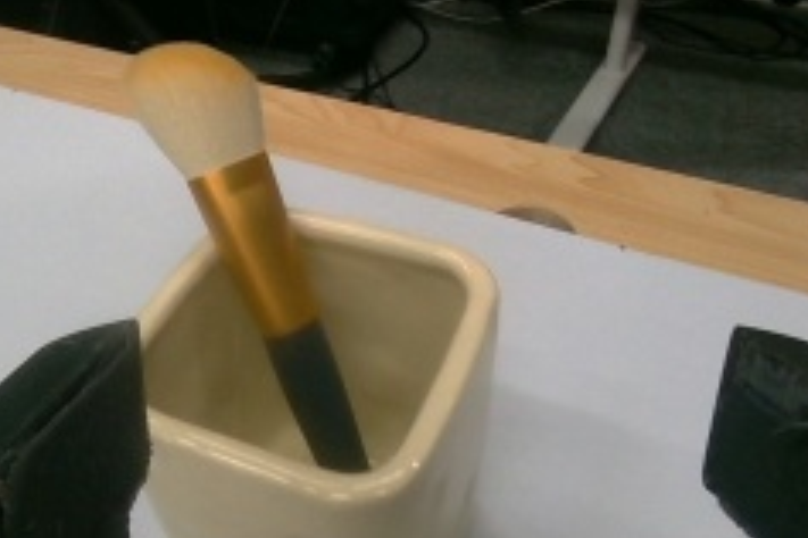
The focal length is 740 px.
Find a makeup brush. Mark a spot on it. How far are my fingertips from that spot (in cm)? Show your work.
Where the fingertips would meet: pixel (411, 390), depth ≈ 11.2 cm
Makeup brush: pixel (192, 86), depth ≈ 17.6 cm
Ahead = object depth − fingertip depth = 17.6 − 11.2 = 6.4 cm
Right of the fingertips ≈ -4.7 cm
Down from the fingertips ≈ -6.8 cm
Total distance = √(ahead² + right² + down²) = √(6.4² + (-4.7)² + (-6.8)²) = 10.5 cm
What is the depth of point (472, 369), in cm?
16.8
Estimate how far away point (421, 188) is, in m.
0.424
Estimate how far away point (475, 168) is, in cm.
43.6
